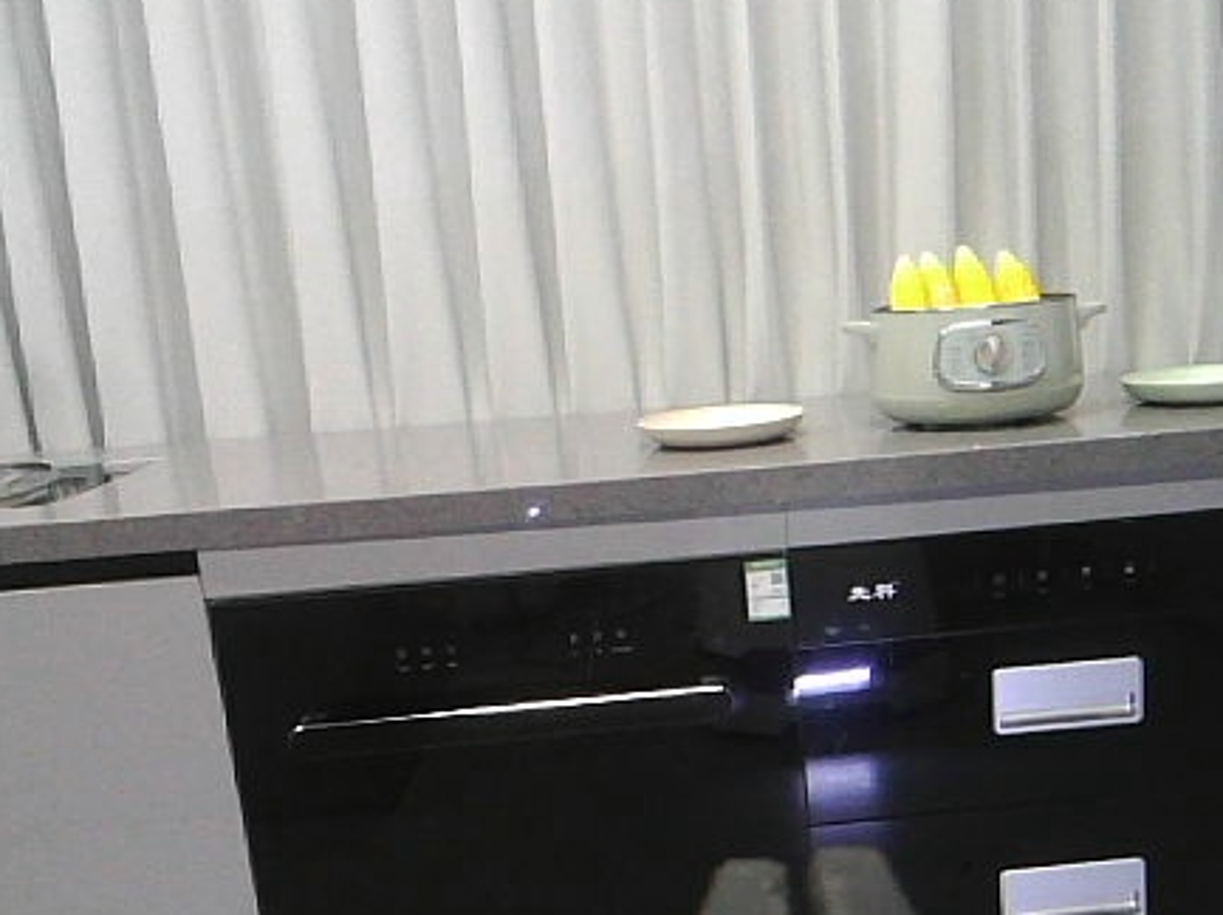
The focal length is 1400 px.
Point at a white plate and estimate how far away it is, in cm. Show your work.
Location: (716, 425)
Edges: (645, 431), (797, 420)
Size in the image = sqrt((797 - 645)**2 + (431 - 420)**2) = 152 px
True size ~ 17.1 cm
Depth = focal length * true size / size in the image = 1400 * 17.1 / 152 = 157.5 cm
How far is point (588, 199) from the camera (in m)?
1.955
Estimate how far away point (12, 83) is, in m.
1.864
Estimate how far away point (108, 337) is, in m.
1.956
